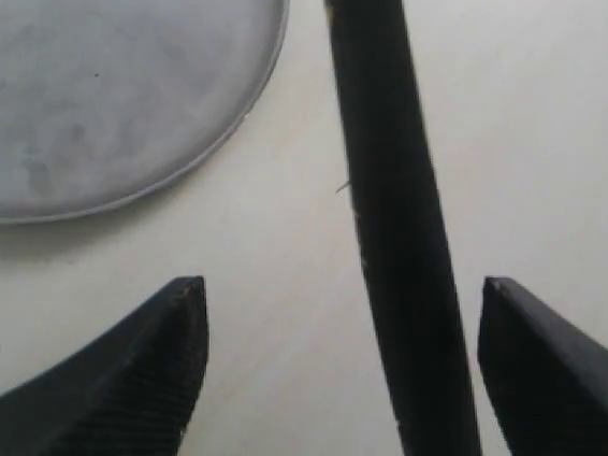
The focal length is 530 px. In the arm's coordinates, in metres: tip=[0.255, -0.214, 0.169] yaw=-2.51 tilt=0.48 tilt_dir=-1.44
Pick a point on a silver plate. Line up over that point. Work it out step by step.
Silver plate: pixel (140, 44)
Where the gripper would land: (264, 249)
Gap right in the image ≈ -0.069 m
Gap up in the image ≈ 0.114 m
Image right, in the arm's axes = (cos(yaw), sin(yaw)) = (cos(-2.51), sin(-2.51)) = (-0.807, -0.590)
Image up, in the arm's axes = (-sin(yaw), cos(yaw)) = (0.590, -0.807)
Move = gap right × image right + gap up × image up = -0.069 × (-0.807, -0.590) + 0.114 × (0.590, -0.807) = (0.123, -0.051) m
New position = tip + move = (0.255, -0.214) + (0.123, -0.051) = (0.378, -0.265) m
Length of the move = √(0.123² + (-0.051)²) = 0.133 m
Lined up to begin with (within 0.02 m)? 0.133 ≥ 0.02, so no
